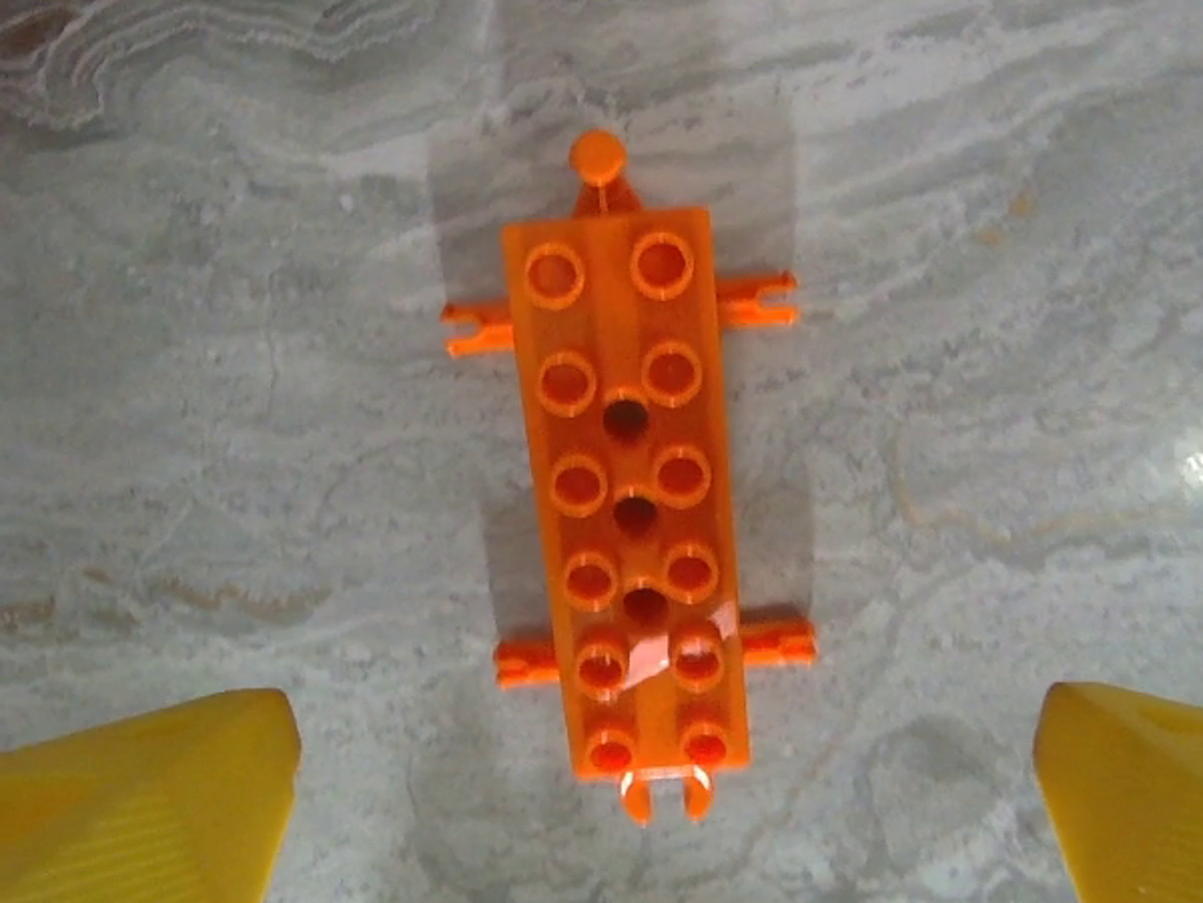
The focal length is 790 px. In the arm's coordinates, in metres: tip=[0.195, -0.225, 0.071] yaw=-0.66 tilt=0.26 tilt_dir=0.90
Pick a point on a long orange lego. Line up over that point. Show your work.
Long orange lego: pixel (632, 496)
Where the gripper would land: (661, 604)
Gap right in the picture: about -0.005 m
Gap up in the picture: about 0.018 m
Picture right, in the arm's axes = (cos(yaw), sin(yaw)) = (cos(-0.66), sin(-0.66)) = (0.790, -0.613)
Picture up, in the arm's axes = (-sin(yaw), cos(yaw)) = (0.613, 0.790)
Move = gap right * picture right + gap up * picture up = -0.005 * (0.790, -0.613) + 0.018 * (0.613, 0.790) = (0.007, 0.017) m
Goal = tip + move = (0.195, -0.225) + (0.007, 0.017) = (0.202, -0.208) m
Length of the move = sqrt(0.007^2 + 0.017^2) = 0.018 m
Lined up before moving (within 0.02 m)? 0.018 < 0.02, so yes
